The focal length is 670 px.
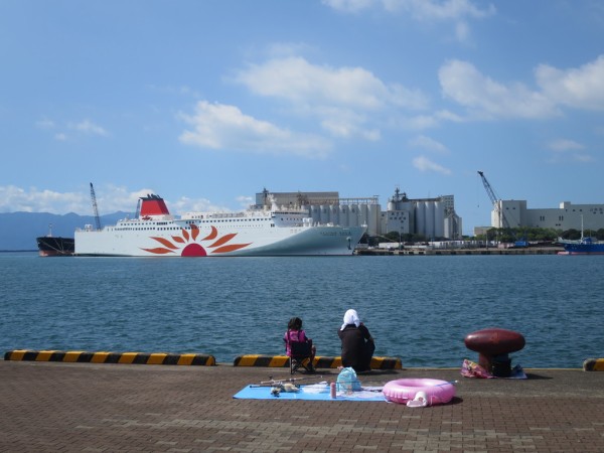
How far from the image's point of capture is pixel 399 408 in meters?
6.06

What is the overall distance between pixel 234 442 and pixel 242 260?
64.5m

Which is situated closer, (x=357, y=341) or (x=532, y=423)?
(x=532, y=423)

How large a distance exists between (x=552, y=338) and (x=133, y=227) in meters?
68.8

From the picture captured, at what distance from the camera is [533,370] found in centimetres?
787

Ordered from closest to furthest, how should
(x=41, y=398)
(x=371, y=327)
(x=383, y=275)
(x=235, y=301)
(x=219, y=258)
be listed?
(x=41, y=398), (x=371, y=327), (x=235, y=301), (x=383, y=275), (x=219, y=258)

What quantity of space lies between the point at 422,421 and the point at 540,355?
27.3 feet

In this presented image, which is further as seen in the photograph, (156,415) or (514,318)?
(514,318)

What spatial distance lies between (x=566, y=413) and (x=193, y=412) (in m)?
3.23

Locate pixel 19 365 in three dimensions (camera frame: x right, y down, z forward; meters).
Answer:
(-3.59, 1.77, 8.56)

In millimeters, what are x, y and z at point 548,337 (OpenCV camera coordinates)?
(5644, 2551, 15430)

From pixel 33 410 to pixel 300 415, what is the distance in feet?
7.98

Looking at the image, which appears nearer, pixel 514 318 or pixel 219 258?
pixel 514 318

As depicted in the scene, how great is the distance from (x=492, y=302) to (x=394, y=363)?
54.9ft

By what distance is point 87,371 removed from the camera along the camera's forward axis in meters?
8.10

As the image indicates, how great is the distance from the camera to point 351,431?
208 inches

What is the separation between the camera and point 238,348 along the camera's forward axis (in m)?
14.0

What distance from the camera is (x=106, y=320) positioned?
64.5 ft

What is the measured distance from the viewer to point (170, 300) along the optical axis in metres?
26.0

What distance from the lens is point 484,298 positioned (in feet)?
84.0

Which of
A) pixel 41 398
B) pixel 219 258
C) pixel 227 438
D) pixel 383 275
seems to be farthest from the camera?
pixel 219 258

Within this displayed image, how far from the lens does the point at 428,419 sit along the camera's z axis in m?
5.65

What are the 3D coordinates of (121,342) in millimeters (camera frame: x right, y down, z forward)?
(-4133, 2660, 15391)
